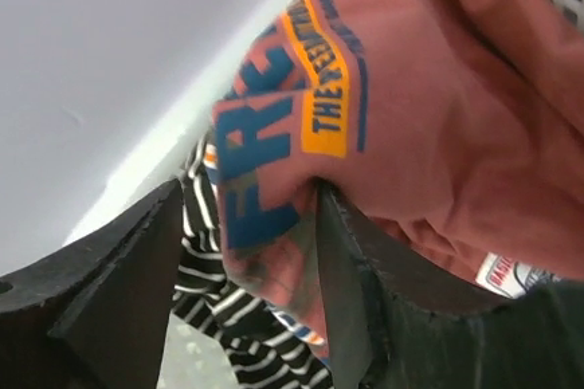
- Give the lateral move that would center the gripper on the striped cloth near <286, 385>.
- Right by 15 millimetres
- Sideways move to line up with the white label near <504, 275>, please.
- Right by 100 millimetres
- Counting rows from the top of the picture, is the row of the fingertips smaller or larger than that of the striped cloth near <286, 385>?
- Smaller
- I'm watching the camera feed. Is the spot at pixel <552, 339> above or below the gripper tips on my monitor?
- Below
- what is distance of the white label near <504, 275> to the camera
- Roughly 208 millimetres
